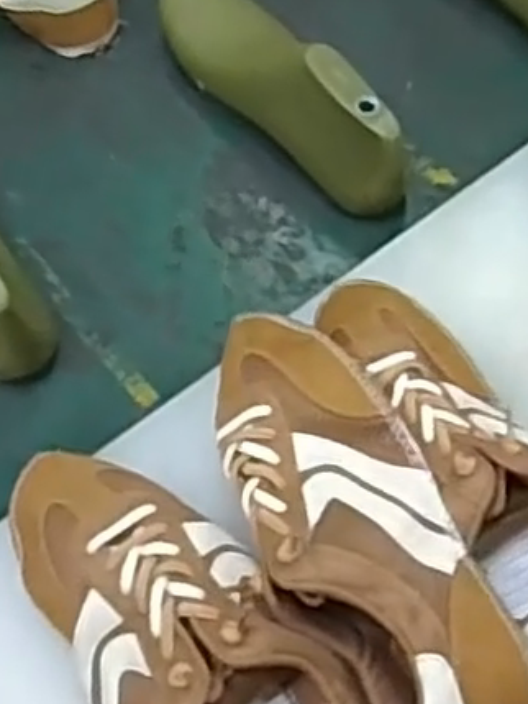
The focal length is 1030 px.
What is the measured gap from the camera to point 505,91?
77.9cm

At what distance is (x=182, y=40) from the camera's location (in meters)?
0.75

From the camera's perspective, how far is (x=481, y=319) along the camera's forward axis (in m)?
0.63

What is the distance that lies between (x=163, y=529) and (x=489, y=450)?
0.17 metres

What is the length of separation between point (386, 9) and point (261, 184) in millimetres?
218

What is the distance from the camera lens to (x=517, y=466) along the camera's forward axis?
506 millimetres

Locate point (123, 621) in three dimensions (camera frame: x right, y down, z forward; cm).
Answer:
(-6.6, 12.5, 50.1)

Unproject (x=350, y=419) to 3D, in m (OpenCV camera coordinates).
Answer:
(0.043, 0.033, 0.519)

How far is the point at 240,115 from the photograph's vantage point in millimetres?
747

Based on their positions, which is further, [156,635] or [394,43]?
[394,43]

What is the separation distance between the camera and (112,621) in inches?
19.84

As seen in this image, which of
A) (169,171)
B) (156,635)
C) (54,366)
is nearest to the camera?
(156,635)

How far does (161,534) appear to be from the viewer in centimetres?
52.2

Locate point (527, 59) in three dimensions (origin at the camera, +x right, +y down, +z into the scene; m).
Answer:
(0.208, -0.230, 0.786)

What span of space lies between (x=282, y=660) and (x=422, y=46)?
521mm

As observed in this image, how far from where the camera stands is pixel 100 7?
0.77 meters

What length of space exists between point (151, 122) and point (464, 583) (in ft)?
1.42

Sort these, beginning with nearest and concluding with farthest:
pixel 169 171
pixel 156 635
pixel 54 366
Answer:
pixel 156 635
pixel 54 366
pixel 169 171

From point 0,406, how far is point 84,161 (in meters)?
0.20

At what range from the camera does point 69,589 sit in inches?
20.14

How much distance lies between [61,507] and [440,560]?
0.623ft

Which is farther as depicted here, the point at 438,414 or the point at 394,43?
the point at 394,43
